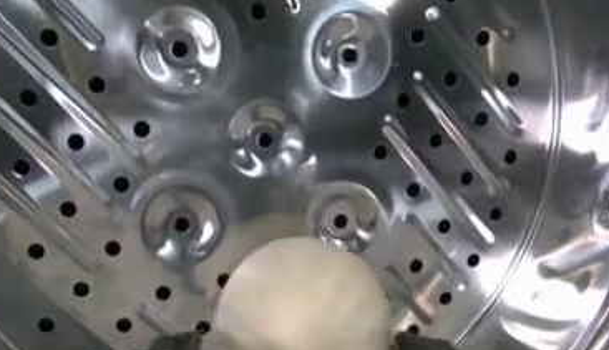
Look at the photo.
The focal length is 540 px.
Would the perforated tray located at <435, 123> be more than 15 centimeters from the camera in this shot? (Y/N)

Y

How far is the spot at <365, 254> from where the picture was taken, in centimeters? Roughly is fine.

The spot at <365, 254> sits about 26 centimeters away.

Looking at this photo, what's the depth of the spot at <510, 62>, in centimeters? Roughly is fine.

It's about 26 centimeters away.

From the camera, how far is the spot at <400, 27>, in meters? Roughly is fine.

Somewhere near 0.25 meters.

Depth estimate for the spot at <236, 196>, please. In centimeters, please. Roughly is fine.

Approximately 24 centimeters.

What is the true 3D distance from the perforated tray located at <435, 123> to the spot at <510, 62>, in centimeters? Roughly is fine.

The distance is about 5 centimeters.

